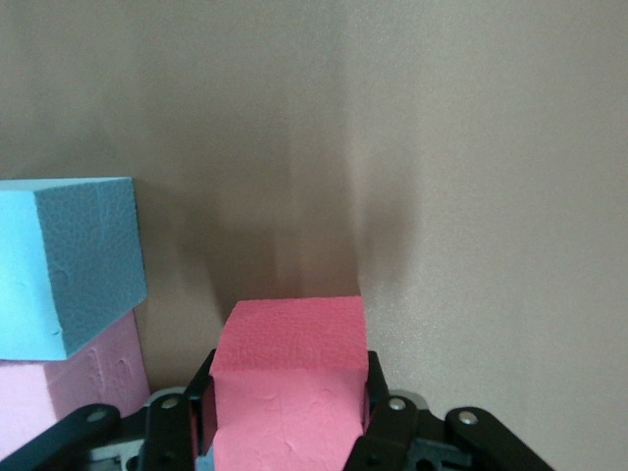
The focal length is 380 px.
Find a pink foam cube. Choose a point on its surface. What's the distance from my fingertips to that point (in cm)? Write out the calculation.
Where the fingertips would meet: pixel (293, 383), depth: about 16.4 cm
Pink foam cube: pixel (290, 365), depth: about 12.8 cm
Ahead = object depth - fingertip depth = 12.8 - 16.4 = -3.6 cm
Right of the fingertips: about 0.1 cm
Down from the fingertips: about -2.0 cm
Total distance = sqrt(ahead^2 + right^2 + down^2) = sqrt((-3.6)^2 + 0.1^2 + (-2.0)^2) = 4.1 cm
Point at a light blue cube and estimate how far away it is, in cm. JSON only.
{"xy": [71, 250], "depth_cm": 13.5}
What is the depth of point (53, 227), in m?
0.127
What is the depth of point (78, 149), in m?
0.173
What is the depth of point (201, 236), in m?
0.179
